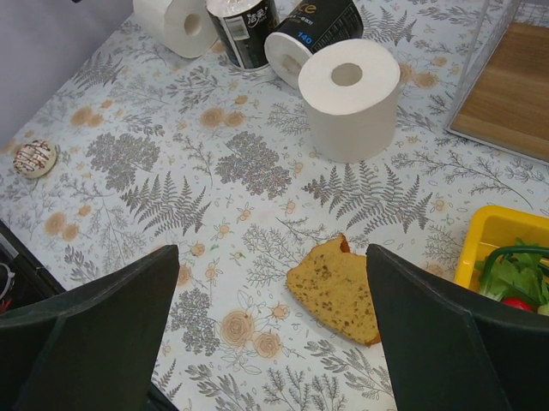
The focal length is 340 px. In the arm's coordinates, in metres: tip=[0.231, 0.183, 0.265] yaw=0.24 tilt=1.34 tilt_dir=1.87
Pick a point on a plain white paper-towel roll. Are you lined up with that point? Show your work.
Plain white paper-towel roll: at (349, 89)
Going straight down, the gripper lands at: (331, 323)
Error right in the picture ≈ 0.046 m
Error up in the picture ≈ 0.231 m
Picture right, in the arm's axes = (cos(yaw), sin(yaw)) = (cos(0.24), sin(0.24)) = (0.971, 0.238)
Picture up, in the arm's axes = (-sin(yaw), cos(yaw)) = (-0.238, 0.971)
Move = error right × picture right + error up × picture up = 0.046 × (0.971, 0.238) + 0.231 × (-0.238, 0.971) = (-0.010, 0.235) m
Target = tip + move = (0.231, 0.183) + (-0.010, 0.235) = (0.221, 0.418) m
Distance to move = √((-0.010)² + 0.235²) = 0.235 m
Lined up (within 0.02 m)? 0.235 ≥ 0.02, so no
